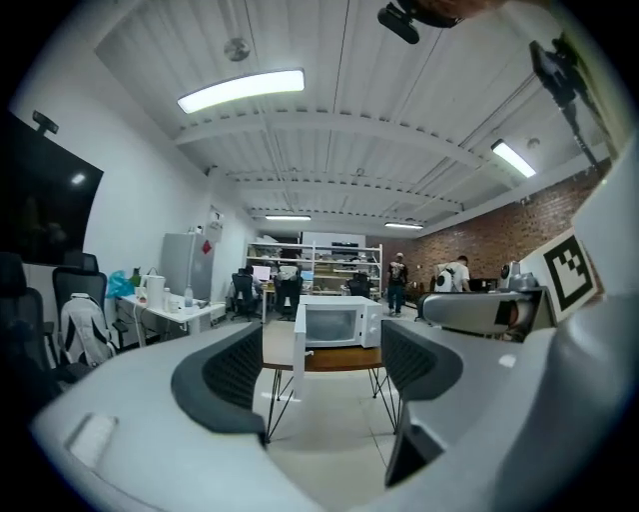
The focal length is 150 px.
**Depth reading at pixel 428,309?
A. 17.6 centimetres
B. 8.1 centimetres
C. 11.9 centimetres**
A.

